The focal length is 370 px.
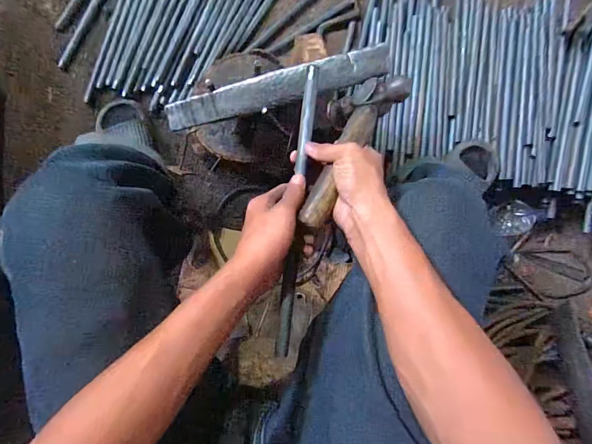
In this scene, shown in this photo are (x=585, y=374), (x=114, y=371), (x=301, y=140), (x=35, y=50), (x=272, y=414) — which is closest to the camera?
(x=114, y=371)

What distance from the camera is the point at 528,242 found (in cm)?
87.2

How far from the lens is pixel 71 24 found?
2.527 feet

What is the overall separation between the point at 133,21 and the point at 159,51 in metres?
0.083

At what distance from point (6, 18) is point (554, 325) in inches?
50.83

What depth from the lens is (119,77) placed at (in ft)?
2.530

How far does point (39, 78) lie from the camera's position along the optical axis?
76.6 cm

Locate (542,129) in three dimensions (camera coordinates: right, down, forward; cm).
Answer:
(50.4, -19.0, 75.8)

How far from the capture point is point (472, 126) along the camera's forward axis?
782mm

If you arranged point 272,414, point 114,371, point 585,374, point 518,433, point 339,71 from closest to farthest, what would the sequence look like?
point 518,433
point 114,371
point 272,414
point 339,71
point 585,374

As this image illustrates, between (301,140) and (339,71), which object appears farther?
(339,71)

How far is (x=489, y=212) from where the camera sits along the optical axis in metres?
0.819

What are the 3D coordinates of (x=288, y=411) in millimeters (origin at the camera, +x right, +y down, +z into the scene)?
(-8, 201, 393)

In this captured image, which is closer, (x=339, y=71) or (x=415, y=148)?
(x=339, y=71)

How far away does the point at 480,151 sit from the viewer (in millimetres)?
751

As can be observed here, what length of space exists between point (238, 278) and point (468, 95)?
2.264ft

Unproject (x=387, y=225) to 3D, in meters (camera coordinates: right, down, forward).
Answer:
(0.088, 0.003, 0.357)

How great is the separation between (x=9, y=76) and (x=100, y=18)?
8.59 inches

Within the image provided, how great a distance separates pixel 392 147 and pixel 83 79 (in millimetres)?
676

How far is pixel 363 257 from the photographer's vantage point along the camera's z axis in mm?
366

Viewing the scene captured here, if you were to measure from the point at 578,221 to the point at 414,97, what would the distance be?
0.450 m

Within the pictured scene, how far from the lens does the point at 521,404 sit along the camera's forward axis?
27.1cm
